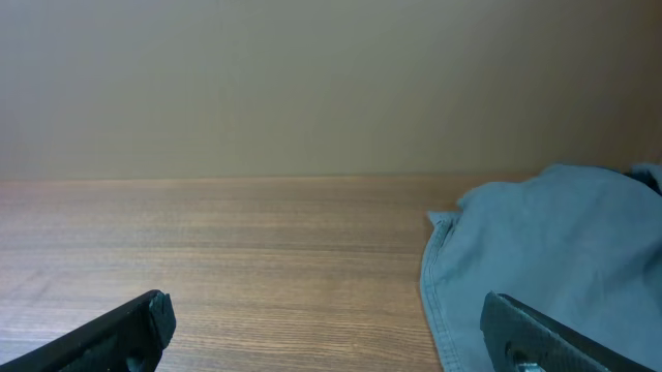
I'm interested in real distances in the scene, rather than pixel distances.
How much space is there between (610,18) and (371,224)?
46.2 centimetres

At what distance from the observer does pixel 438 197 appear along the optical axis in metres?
0.54

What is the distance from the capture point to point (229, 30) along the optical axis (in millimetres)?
533

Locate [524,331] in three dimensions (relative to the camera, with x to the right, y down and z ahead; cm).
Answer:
(4.5, 3.4, 7.7)

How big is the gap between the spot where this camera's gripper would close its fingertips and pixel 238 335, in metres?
0.26

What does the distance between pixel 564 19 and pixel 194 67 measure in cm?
58.0

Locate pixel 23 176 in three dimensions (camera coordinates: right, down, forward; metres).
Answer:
(-0.638, -0.018, 0.696)

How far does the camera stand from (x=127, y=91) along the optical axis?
1.944 feet

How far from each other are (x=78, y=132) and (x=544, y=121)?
0.85m

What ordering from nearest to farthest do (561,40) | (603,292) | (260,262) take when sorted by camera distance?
(603,292), (260,262), (561,40)

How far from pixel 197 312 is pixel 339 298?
148mm

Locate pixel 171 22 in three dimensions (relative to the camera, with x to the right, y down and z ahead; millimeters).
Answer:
(-251, -261, 533)

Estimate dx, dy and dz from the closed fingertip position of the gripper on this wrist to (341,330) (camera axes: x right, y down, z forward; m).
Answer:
(0.013, 0.102, 0.220)

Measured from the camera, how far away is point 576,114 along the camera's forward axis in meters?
0.55

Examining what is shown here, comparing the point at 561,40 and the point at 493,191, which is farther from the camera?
the point at 561,40

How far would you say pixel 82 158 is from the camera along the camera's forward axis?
0.66 meters

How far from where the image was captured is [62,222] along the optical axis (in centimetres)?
53.3

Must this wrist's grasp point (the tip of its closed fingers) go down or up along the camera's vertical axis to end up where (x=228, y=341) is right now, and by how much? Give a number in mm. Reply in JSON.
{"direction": "down", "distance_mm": 111}

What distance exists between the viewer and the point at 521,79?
0.53 metres

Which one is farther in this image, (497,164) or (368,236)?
(497,164)

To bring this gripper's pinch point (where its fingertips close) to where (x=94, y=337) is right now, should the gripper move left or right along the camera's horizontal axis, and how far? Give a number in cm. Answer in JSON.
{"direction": "left", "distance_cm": 4.6}

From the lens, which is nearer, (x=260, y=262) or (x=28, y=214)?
(x=260, y=262)

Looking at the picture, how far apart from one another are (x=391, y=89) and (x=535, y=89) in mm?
231

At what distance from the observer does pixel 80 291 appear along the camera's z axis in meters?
0.38

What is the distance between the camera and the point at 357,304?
1.127 ft

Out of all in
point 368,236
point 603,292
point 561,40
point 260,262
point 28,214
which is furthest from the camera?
point 28,214

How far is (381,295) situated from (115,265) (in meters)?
0.33
